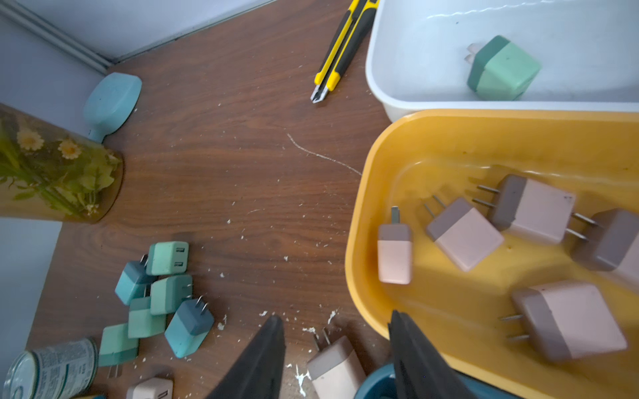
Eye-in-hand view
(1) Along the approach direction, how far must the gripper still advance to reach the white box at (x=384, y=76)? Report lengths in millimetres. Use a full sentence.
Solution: In the gripper's forward direction, the gap from the tips to the white box at (x=384, y=76) measures 206 mm.
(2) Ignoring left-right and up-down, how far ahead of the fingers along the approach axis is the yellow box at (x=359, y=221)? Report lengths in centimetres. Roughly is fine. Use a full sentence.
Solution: Moving straight along its axis, the tool tip reaches the level of the yellow box at (x=359, y=221) after 10 cm.
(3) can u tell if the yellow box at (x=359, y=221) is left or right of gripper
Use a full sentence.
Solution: Horizontally, the yellow box at (x=359, y=221) is offset from the gripper to the right.
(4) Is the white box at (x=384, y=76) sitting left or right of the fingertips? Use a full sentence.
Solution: The white box at (x=384, y=76) lies to the gripper's right.
